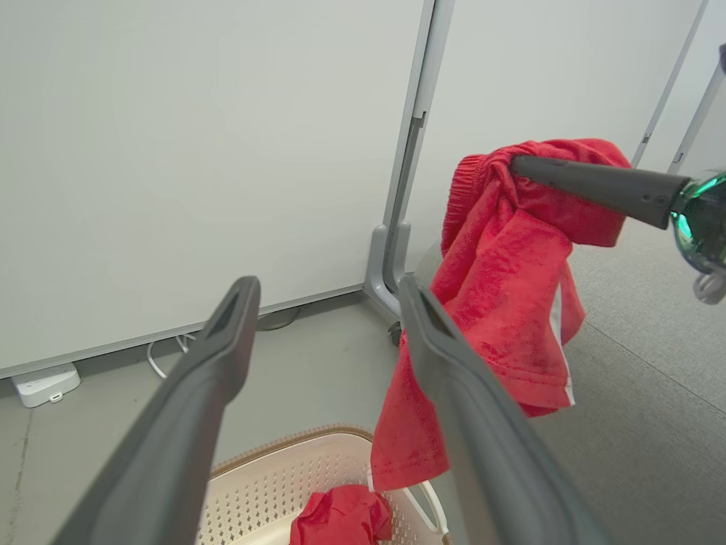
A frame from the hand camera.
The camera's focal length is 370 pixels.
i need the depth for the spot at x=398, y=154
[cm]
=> Approx. 80.9 centimeters.
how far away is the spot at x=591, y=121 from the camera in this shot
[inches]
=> Approx. 45.7 inches.
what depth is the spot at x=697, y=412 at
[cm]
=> Approx. 36.9 centimeters.
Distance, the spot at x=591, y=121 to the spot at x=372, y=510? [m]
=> Approx. 1.256 meters.
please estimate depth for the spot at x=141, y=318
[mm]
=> Approx. 654 millimeters.
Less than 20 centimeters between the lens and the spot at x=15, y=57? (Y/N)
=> N.
